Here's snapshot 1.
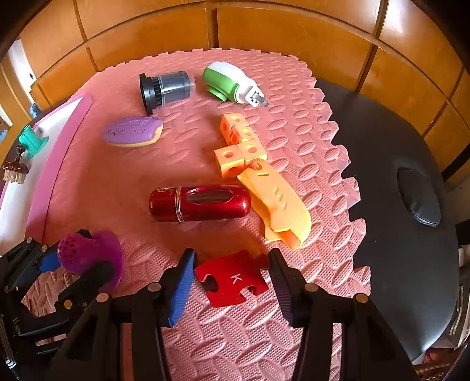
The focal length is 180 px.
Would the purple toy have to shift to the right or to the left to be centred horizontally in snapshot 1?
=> right
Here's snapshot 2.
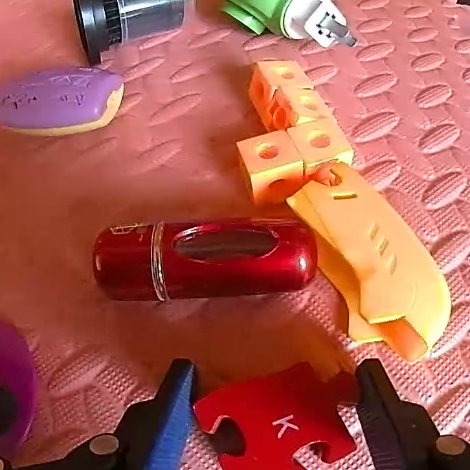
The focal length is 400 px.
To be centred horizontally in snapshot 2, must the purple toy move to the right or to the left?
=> right
